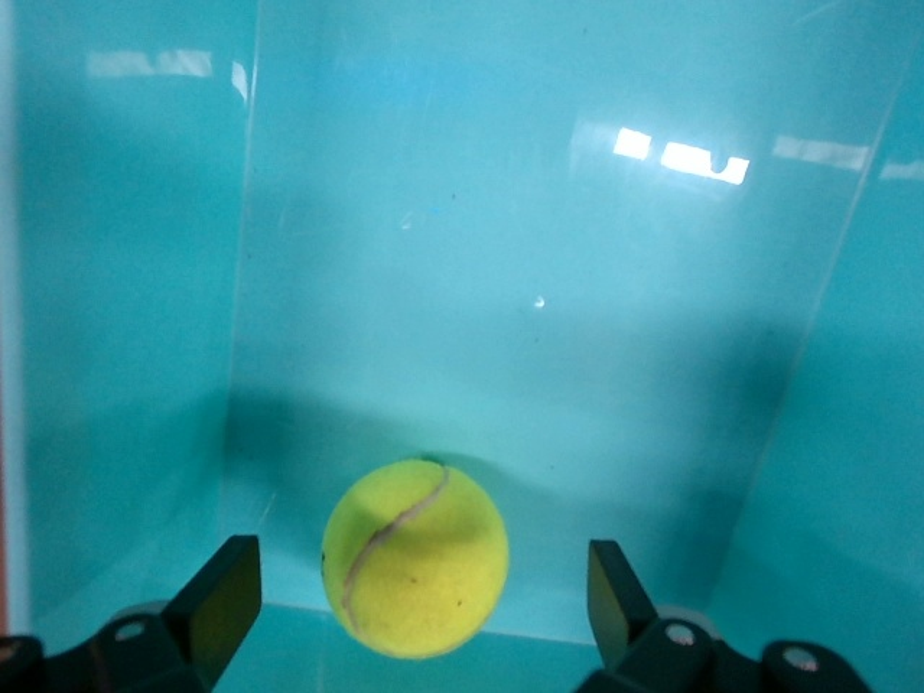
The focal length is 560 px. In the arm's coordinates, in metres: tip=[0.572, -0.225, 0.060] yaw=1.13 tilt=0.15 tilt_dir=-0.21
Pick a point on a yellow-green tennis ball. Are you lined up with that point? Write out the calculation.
Yellow-green tennis ball: at (415, 556)
Where the gripper would land: (428, 541)
Gap right in the picture ~ -0.004 m
Gap up in the picture ~ -0.003 m
Picture right, in the arm's axes = (cos(yaw), sin(yaw)) = (cos(1.13), sin(1.13)) = (0.427, 0.904)
Picture up, in the arm's axes = (-sin(yaw), cos(yaw)) = (-0.904, 0.427)
Move = gap right * picture right + gap up * picture up = -0.004 * (0.427, 0.904) + (-0.003) * (-0.904, 0.427) = (0.001, -0.005) m
Target = tip + move = (0.572, -0.225) + (0.001, -0.005) = (0.573, -0.230) m
Distance to move = sqrt(0.001**2 + (-0.005)**2) = 0.005 m
Lined up (within 0.02 m)? 0.005 < 0.02, so yes
